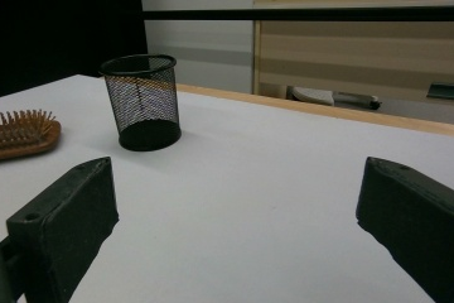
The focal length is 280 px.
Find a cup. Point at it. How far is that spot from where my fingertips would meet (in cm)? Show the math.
Where the fingertips would meet: pixel (232, 167), depth ≈ 11.2 cm
Cup: pixel (138, 75), depth ≈ 28.9 cm
Ahead = object depth − fingertip depth = 28.9 − 11.2 = 17.7 cm
Right of the fingertips ≈ -8.6 cm
Down from the fingertips ≈ -8.7 cm
Distance = √(ahead² + right² + down²) = √(17.7² + (-8.6)² + (-8.7)²) = 21.5 cm
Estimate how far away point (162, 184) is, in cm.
27.6
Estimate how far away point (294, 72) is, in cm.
143.7
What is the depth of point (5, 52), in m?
1.24
